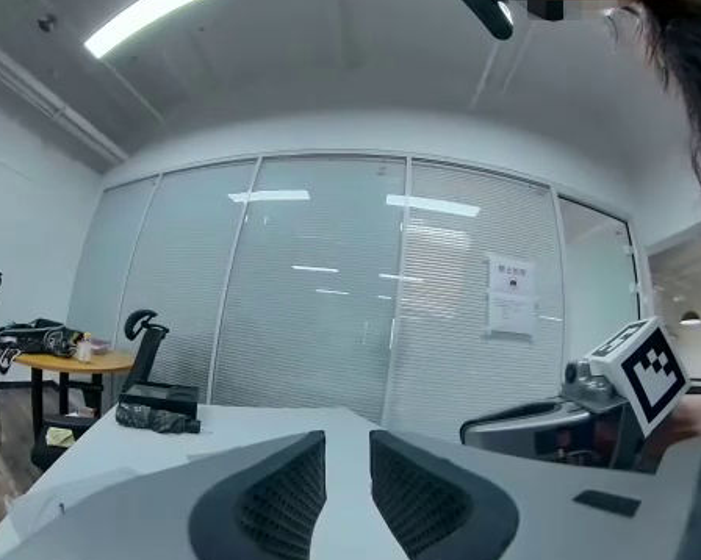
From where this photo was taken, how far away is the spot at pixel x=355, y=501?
~36.0 cm.
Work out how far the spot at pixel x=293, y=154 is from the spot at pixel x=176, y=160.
~121.7 cm.
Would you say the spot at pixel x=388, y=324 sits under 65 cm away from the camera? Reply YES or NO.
NO.
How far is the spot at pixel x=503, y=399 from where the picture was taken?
~109.3 cm.
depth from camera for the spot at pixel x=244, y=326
~133.9 cm.
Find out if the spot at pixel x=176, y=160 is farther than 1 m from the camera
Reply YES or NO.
YES.
